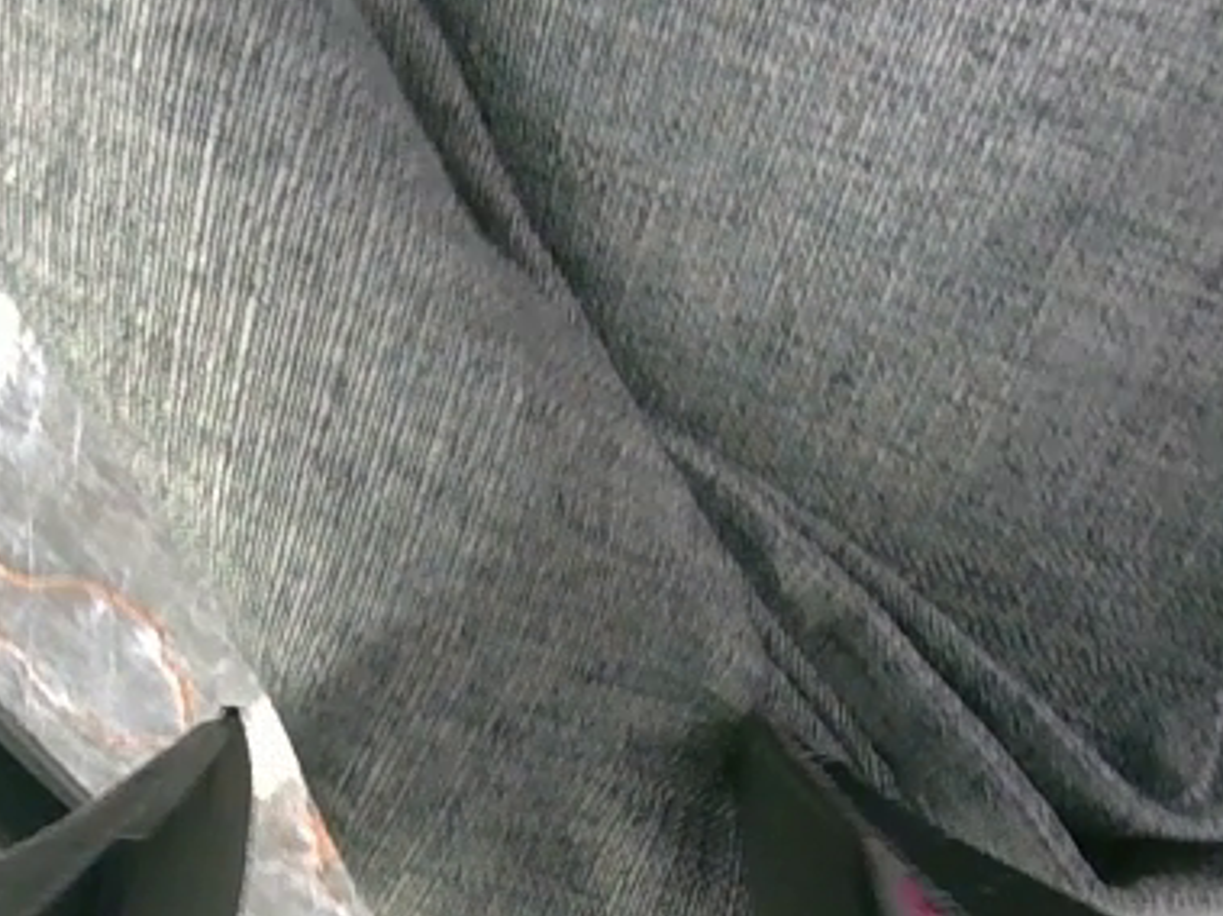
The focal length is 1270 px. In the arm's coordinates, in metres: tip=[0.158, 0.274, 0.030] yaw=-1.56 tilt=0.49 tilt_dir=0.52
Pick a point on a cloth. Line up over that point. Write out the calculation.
Cloth: pixel (663, 259)
Going straight down, the gripper lands at: (493, 747)
Error right in the picture ≈ 0.016 m
Error up in the picture ≈ 0.054 m
Picture right, in the arm's axes = (cos(yaw), sin(yaw)) = (cos(-1.56), sin(-1.56)) = (0.011, -1.000)
Picture up, in the arm's axes = (-sin(yaw), cos(yaw)) = (1.000, 0.011)
Move = error right · picture right + error up · picture up = 0.016 · (0.011, -1.000) + 0.054 · (1.000, 0.011) = (0.054, -0.015) m
New position = tip + move = (0.158, 0.274) + (0.054, -0.015) = (0.212, 0.259) m
Length of the move = √(0.054² + (-0.015)²) = 0.056 m
Lined up already (within 0.02 m)? 0.056 ≥ 0.02, so no
